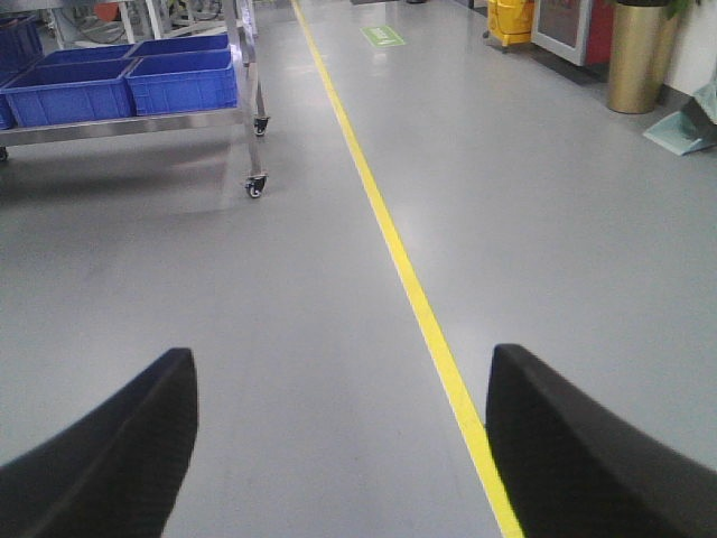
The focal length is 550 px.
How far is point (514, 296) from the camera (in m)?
1.73
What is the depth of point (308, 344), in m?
1.60
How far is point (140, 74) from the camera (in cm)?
234.2
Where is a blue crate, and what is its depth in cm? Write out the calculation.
Location: (193, 81)
Opposite edges: (131, 88), (234, 77)
Size in the image = √((234 − 131)² + (88 − 77)²) = 104 px
Actual size ≈ 40.9 cm
Distance from the camera = focal length × actual size / size in the image = 550 × 40.9 / 104 = 216.3 cm
